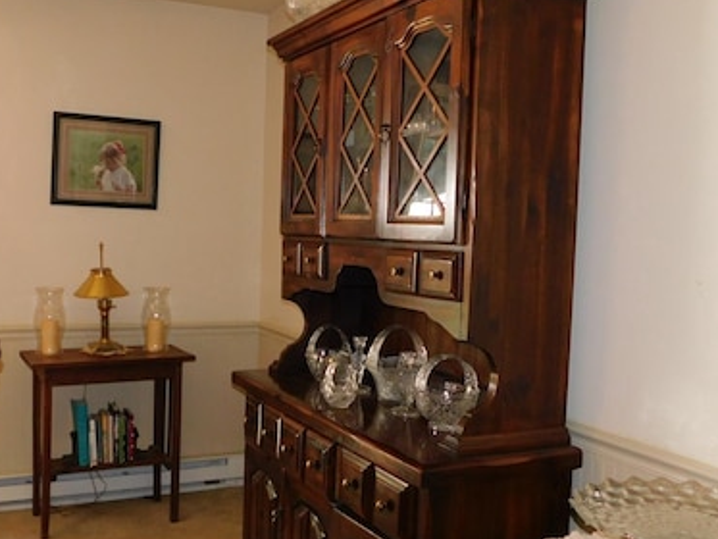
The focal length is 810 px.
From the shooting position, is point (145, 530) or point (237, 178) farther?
point (237, 178)

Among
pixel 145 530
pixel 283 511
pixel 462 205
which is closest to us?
pixel 462 205

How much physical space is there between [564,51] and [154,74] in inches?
95.6

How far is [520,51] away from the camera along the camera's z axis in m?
1.91

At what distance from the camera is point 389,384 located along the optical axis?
2.43 m

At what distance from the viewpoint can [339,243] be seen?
7.86 ft

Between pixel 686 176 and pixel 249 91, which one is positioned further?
pixel 249 91

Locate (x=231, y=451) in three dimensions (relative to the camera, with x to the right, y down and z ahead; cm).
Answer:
(-66, 94, 417)

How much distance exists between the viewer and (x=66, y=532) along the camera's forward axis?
340cm

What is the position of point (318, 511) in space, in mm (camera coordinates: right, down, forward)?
(-120, 709, 2368)

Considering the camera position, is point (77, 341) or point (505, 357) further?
point (77, 341)

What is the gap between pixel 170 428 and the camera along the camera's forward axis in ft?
11.9

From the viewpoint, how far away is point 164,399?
385 centimetres

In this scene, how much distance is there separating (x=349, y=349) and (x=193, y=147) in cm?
174

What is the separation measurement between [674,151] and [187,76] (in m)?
2.65

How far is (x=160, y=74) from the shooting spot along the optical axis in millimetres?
3883

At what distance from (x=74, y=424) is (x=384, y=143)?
2318 mm

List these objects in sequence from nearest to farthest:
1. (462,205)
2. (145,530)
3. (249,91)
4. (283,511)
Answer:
(462,205) < (283,511) < (145,530) < (249,91)

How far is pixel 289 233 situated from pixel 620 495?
1.38 meters

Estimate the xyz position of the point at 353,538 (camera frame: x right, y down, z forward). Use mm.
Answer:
(-17, 717, 2159)

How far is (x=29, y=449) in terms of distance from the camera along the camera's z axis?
368cm

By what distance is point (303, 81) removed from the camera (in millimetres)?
2670

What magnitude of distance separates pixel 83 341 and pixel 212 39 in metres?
1.60
